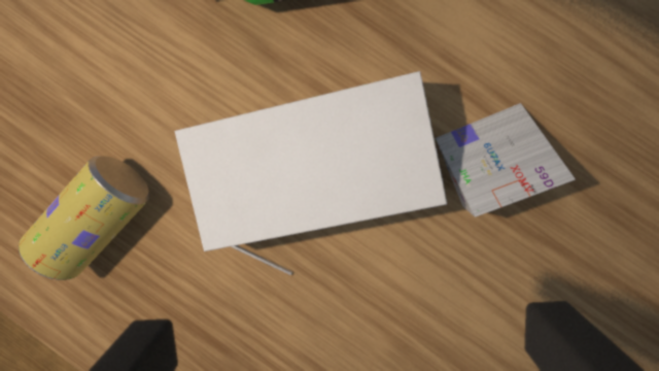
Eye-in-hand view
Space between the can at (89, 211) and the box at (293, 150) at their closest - 6 cm
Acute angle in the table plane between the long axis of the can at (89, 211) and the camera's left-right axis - 45 deg
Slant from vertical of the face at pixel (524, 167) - 50 deg
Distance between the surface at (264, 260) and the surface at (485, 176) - 23 cm
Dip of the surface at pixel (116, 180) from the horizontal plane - 90 deg
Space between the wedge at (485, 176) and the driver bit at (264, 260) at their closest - 18 cm
